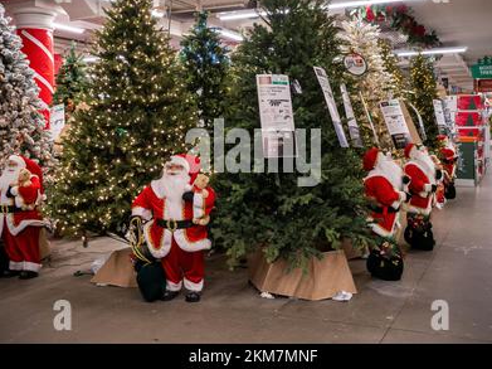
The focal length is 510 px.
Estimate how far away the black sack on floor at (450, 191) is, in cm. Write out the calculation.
Opposite edges: (450, 181), (450, 199)
Real size ≈ 32.7 cm
Size in the image = 199 - 181 = 18 px
Distance = focal length · real size / size in the image = 510 · 32.7 / 18 = 926.5 cm
